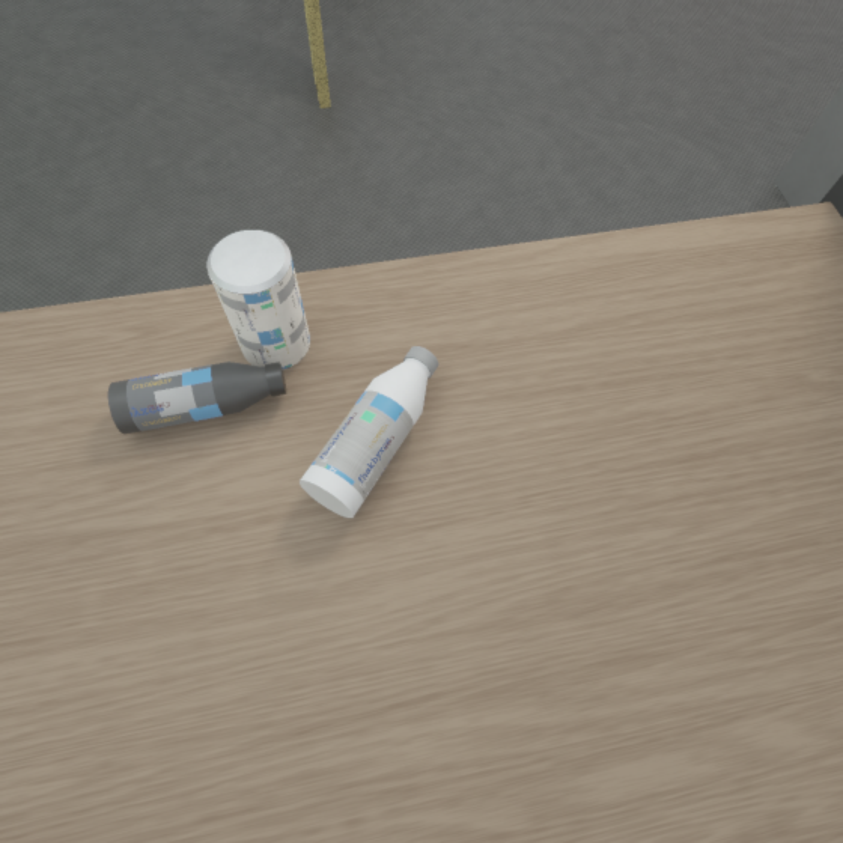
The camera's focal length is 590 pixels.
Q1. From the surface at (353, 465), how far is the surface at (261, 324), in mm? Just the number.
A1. 143

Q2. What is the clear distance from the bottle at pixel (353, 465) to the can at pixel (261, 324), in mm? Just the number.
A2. 79

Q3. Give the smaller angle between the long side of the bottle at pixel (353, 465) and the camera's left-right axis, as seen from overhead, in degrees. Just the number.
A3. 60

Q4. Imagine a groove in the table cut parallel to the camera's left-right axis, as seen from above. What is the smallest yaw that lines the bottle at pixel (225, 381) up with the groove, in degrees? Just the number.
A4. 14

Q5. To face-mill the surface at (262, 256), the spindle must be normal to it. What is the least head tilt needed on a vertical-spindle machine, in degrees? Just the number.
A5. 0

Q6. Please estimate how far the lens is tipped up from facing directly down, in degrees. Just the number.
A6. 27

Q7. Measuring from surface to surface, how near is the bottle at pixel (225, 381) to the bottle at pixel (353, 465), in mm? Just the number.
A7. 63

